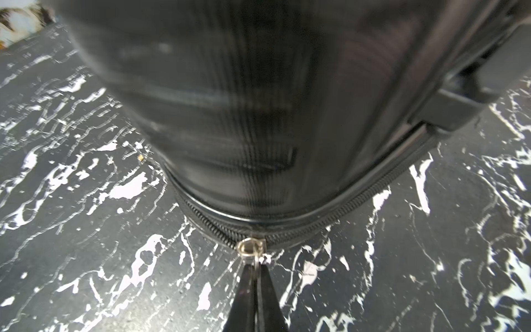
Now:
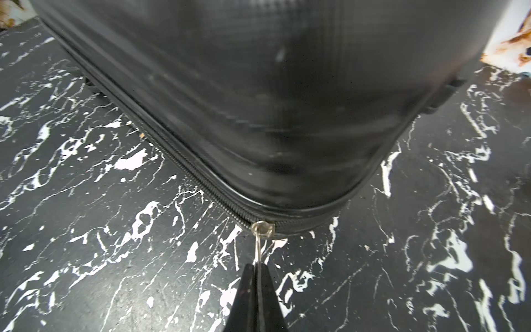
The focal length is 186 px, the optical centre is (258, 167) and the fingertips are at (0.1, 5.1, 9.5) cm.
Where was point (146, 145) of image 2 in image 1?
[145, 168]
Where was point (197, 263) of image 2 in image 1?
[212, 310]
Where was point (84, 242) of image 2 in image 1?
[75, 291]
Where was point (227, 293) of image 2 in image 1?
out of view
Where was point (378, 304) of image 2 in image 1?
out of view
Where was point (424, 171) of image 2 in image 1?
[463, 181]
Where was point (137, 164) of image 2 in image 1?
[136, 191]
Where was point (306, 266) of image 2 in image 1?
[343, 306]
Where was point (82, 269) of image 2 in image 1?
[71, 327]
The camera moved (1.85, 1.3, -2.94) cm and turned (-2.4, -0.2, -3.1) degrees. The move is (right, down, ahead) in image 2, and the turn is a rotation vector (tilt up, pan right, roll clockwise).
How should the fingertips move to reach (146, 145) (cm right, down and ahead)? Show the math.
Match in image 1: (145, 168)
Lens distortion: small
Without the rotation = (145, 168) rotated by (2.4, 0.2, 3.1) degrees = (146, 154)
Disparity in y = 154 − 145 = 9 px, too small to triangulate
Depth ≈ 26.2 cm
Right of the camera ≈ -15.8 cm
Down from the camera ≈ -2.9 cm
Offset = (right, down, depth) − fingertips = (-15.8, -2.9, 26.2) − (0.1, 5.1, 9.5) = (-15.9, -8.0, 16.7) cm
Between the fingers? no
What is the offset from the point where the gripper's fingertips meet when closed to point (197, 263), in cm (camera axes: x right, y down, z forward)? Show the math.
Match in image 1: (212, 310)
Lens distortion: small
Without the rotation = (212, 310) rotated by (2.4, 0.2, 3.1) degrees = (207, 295)
Disparity in y = 295 − 263 = 32 px
Pixels from centre = 295 − 167 = 128 px
Depth = (focal length × move down − pixels from centre × move ahead) / disparity = (186 × 1.3 − 128 × (-2.94)) / 32 = (241.8 − (-376.32)) / 32 = 618.12 / 32 = 19.3 cm
Right of the camera ≈ -6.3 cm
Down from the camera ≈ 9.2 cm
Offset = (right, down, depth) − fingertips = (-6.3, 9.2, 19.3) − (0.1, 5.1, 9.5) = (-6.4, 4.1, 9.8) cm
Between the fingers? no
